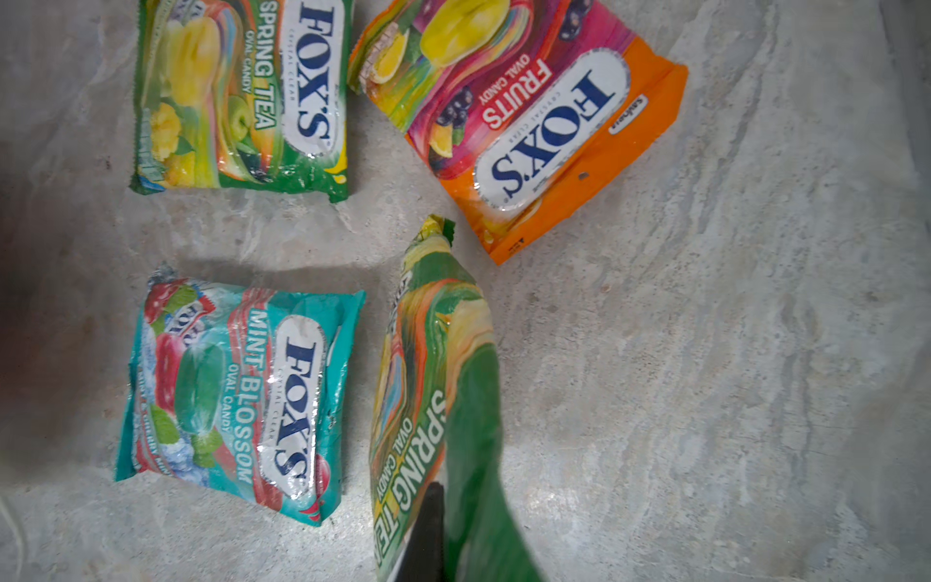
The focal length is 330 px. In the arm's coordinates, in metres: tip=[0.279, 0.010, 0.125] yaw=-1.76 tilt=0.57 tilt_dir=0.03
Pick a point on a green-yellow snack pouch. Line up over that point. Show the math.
Green-yellow snack pouch: at (240, 67)
Going straight down, the gripper lands at: (469, 413)
Offset right in the image ≈ -0.132 m
Offset up in the image ≈ 0.197 m
Image right, in the arm's axes = (cos(yaw), sin(yaw)) = (cos(-1.76), sin(-1.76)) = (-0.188, -0.982)
Image up, in the arm's axes = (-sin(yaw), cos(yaw)) = (0.982, -0.188)
Move = offset right × image right + offset up × image up = -0.132 × (-0.188, -0.982) + 0.197 × (0.982, -0.188) = (0.218, 0.093) m
New position = tip + move = (0.279, 0.010) + (0.218, 0.093) = (0.497, 0.103) m
Distance to move = √(0.218² + 0.093²) = 0.237 m
Lined up before moving (within 0.02 m)? 0.237 ≥ 0.02, so no
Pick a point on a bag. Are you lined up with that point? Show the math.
Bag: at (240, 356)
Going straight down, the gripper lands at: (469, 413)
Offset right in the image ≈ -0.129 m
Offset up in the image ≈ 0.035 m
Image right, in the arm's axes = (cos(yaw), sin(yaw)) = (cos(-1.76), sin(-1.76)) = (-0.188, -0.982)
Image up, in the arm's axes = (-sin(yaw), cos(yaw)) = (0.982, -0.188)
Move = offset right × image right + offset up × image up = -0.129 × (-0.188, -0.982) + 0.035 × (0.982, -0.188) = (0.059, 0.120) m
New position = tip + move = (0.279, 0.010) + (0.059, 0.120) = (0.338, 0.130) m
Distance to move = √(0.059² + 0.120²) = 0.134 m
Lined up (within 0.02 m)? 0.134 ≥ 0.02, so no
